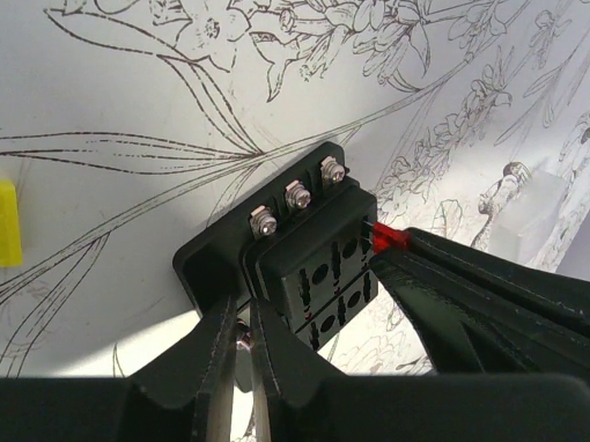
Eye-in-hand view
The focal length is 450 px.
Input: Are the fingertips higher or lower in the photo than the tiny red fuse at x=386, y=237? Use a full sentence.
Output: In the photo, the fingertips appear lower than the tiny red fuse at x=386, y=237.
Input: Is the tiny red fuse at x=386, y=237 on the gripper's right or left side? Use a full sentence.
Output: The side of the gripper that the tiny red fuse at x=386, y=237 is on is the right.
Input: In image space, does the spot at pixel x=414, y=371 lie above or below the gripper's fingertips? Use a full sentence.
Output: The spot at pixel x=414, y=371 appears below the gripper's fingertips in the picture.
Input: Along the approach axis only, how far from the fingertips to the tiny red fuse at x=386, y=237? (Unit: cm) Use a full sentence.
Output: The approach-axis offset between the TCP and the tiny red fuse at x=386, y=237 is 1.9 cm.
